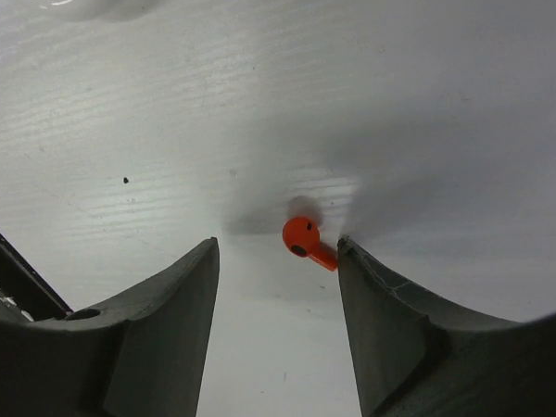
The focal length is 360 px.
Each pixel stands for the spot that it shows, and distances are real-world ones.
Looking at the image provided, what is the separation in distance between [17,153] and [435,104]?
169 millimetres

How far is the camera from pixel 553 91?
9.6 centimetres

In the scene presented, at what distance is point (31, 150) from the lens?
0.154 metres

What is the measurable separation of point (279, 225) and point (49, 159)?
4.05 inches

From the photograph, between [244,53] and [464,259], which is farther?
[464,259]

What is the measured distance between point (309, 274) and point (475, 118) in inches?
3.68

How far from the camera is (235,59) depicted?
0.362 ft

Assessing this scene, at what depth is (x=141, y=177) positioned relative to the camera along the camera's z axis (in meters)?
0.150

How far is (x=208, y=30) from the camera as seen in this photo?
0.106 metres

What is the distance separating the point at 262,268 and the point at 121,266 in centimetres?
8.0

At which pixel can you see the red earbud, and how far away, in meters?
(301,236), 0.143 meters

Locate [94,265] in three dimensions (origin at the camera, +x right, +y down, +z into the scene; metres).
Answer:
(-0.101, 0.031, 0.199)

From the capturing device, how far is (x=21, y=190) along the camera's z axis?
173 mm

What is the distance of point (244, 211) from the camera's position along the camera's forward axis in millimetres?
149

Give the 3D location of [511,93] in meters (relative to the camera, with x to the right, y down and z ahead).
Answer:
(0.065, -0.032, 0.099)

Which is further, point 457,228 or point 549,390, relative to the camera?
point 457,228

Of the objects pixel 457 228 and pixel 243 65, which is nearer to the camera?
pixel 243 65

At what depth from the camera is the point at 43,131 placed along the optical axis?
14.6 cm
